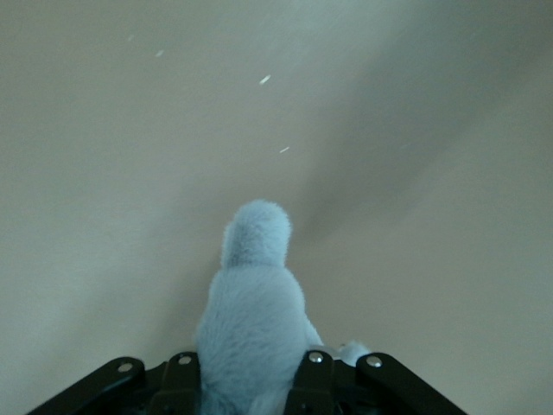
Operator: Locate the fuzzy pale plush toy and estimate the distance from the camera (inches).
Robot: (252, 333), 4.5 inches
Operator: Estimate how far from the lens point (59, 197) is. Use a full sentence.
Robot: In this image, the depth of point (59, 197) is roughly 11.5 inches.
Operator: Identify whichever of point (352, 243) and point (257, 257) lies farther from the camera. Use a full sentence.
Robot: Of point (352, 243) and point (257, 257), the one with the larger depth is point (352, 243).
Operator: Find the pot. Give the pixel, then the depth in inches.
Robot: I don't see any pot in this image.
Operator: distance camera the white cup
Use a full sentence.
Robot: This photo doesn't show any white cup.
